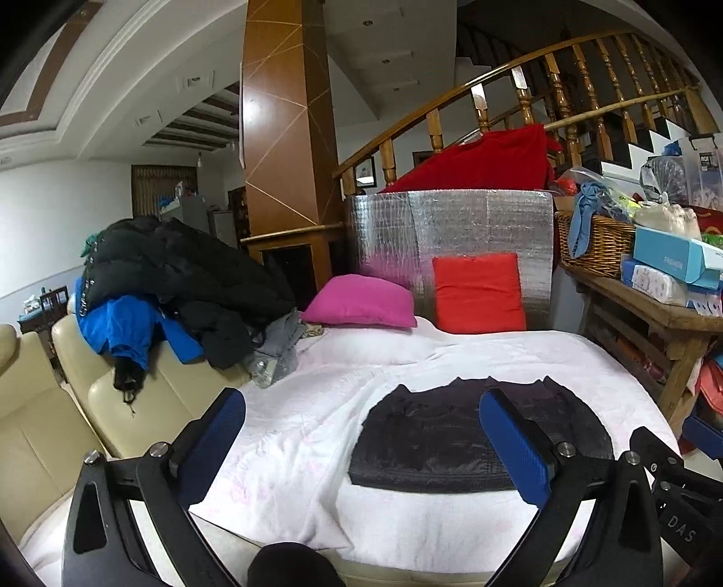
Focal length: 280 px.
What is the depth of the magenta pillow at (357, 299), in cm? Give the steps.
Real span: about 36.6 cm
Opposite edges: (314, 298), (413, 302)
Span in the image = sqrt((413 - 314)^2 + (302 - 298)^2) = 99 px
Depth = focal length * real span / span in the image = 280 * 36.6 / 99 = 103.5 cm
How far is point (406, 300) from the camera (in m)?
1.037
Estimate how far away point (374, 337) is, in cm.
94.9
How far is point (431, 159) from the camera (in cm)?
112.8
